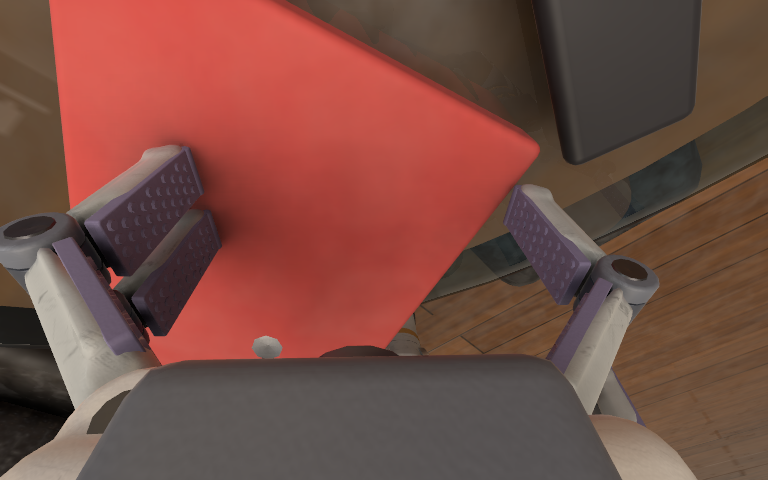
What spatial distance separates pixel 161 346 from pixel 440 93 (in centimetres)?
19.6

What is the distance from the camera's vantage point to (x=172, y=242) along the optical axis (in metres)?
0.111

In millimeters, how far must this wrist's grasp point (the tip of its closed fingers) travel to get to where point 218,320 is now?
106

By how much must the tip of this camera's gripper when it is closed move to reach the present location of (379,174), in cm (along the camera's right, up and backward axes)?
(0.7, 1.0, 0.6)

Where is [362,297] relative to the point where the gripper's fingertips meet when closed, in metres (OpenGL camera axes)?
(-0.002, -0.045, -0.035)

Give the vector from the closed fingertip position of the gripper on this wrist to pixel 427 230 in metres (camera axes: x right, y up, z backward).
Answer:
(0.028, -0.011, -0.011)

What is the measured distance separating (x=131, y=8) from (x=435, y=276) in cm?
14.4

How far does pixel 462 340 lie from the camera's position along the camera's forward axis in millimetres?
1026

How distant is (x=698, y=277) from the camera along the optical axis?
0.900 meters

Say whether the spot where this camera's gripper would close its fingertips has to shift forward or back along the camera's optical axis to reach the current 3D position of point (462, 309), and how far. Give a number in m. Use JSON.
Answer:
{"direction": "forward", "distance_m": 0.803}

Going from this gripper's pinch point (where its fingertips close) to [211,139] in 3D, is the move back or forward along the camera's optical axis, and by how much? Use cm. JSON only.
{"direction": "back", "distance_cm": 1.8}

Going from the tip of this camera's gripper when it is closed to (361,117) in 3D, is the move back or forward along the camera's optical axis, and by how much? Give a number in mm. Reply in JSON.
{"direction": "back", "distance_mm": 20}

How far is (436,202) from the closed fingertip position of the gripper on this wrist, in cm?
3.0

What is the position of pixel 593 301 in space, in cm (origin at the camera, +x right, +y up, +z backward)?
(5.2, -1.5, -8.1)

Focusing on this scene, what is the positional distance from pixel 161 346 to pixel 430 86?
19.4 centimetres

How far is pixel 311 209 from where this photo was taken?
0.133 meters

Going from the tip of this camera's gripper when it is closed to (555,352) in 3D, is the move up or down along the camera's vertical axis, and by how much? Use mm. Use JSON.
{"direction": "down", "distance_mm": 39}

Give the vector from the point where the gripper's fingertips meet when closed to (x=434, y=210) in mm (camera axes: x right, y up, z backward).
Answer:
(30, -3, -5)

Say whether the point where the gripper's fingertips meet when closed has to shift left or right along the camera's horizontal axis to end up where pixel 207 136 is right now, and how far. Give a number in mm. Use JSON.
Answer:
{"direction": "left", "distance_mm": 53}

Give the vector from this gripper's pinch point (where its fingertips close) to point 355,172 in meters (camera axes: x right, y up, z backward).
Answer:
(-0.002, 0.010, 0.007)
